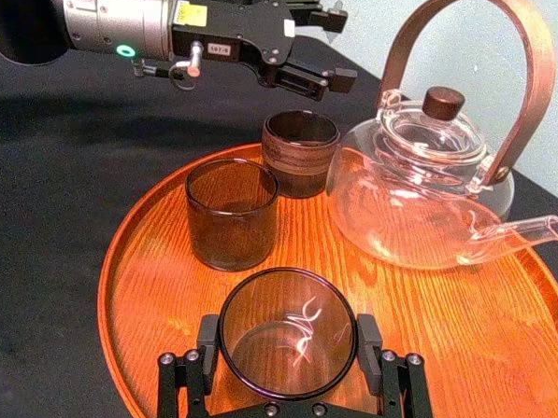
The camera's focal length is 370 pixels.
The distance between the lens and the tray at 162,296 is 9.9 in.
Between pixel 136,162 and pixel 350,288, the object deeper in the scene is pixel 136,162.
From the lens, pixel 50,356 is about 8.6 in away.
